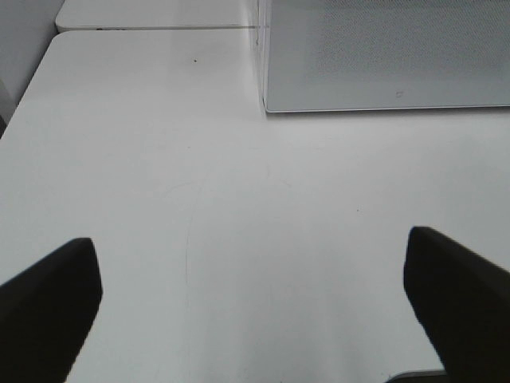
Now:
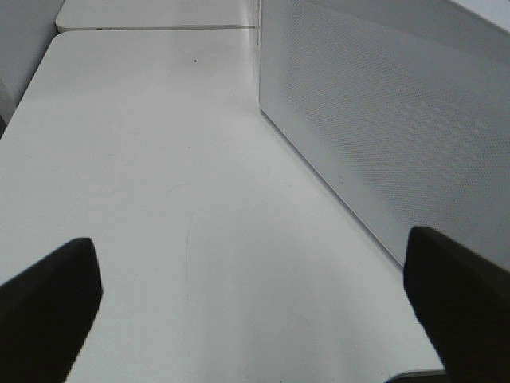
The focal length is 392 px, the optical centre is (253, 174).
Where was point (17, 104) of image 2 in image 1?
[16, 104]
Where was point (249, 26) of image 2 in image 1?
[249, 26]
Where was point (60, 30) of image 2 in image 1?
[60, 30]
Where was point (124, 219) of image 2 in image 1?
[125, 220]
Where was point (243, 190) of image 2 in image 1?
[244, 190]
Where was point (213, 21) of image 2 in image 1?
[213, 21]
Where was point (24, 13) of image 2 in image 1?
[23, 13]
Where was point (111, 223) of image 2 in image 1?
[111, 223]
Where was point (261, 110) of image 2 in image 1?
[265, 110]
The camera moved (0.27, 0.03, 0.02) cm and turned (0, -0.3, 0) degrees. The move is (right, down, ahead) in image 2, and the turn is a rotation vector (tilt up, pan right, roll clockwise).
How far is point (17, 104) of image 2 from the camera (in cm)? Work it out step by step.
Match in image 1: (16, 104)
Lens distortion: small
With the camera's turn undone = (16, 104) rotated by (0, 0.3, 0) degrees = (19, 104)
Parallax in x = 19 - 17 = 2 px, too small to triangulate
Depth: about 57.0 cm
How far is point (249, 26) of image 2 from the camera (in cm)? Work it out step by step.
Match in image 1: (249, 26)
Lens distortion: small
With the camera's turn undone = (249, 26) rotated by (0, 0.3, 0) degrees = (251, 26)
Parallax in x = 251 - 249 = 2 px, too small to triangulate
Depth: about 70.0 cm
